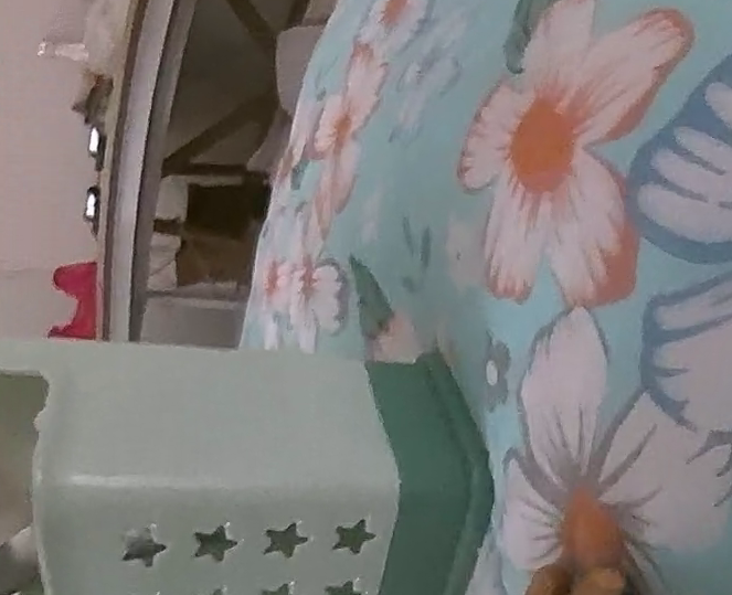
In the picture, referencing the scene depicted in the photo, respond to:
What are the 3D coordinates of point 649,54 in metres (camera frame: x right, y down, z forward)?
(0.042, -0.041, 0.099)

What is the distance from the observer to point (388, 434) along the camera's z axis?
16.1 cm

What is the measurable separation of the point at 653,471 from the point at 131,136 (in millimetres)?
1084

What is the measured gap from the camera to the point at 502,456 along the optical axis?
0.134 m

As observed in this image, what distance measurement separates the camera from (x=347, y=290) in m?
0.241

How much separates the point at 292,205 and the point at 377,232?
0.114m

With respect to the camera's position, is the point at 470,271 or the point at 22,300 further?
the point at 22,300

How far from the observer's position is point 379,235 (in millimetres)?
211

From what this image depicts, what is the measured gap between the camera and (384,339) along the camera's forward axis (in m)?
0.216

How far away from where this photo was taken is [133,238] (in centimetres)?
116.4

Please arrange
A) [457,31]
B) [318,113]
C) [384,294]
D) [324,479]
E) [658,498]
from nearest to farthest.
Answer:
[658,498], [324,479], [457,31], [384,294], [318,113]

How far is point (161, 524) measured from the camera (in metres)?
0.134

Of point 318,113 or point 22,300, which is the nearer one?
point 318,113

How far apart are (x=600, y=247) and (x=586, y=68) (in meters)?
0.035

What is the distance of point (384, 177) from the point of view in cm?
21.0

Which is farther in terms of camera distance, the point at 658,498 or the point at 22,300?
the point at 22,300

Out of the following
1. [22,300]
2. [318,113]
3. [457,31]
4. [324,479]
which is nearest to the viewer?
[324,479]

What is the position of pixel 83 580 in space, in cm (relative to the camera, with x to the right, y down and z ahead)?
(-6.5, 5.6, 13.1)

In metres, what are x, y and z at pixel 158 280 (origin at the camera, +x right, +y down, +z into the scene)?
(-0.643, -0.075, 2.034)

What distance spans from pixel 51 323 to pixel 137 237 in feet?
4.606

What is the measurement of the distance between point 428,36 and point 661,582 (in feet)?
0.568

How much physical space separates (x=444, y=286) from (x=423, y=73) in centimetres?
7.3

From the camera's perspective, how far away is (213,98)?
2008mm
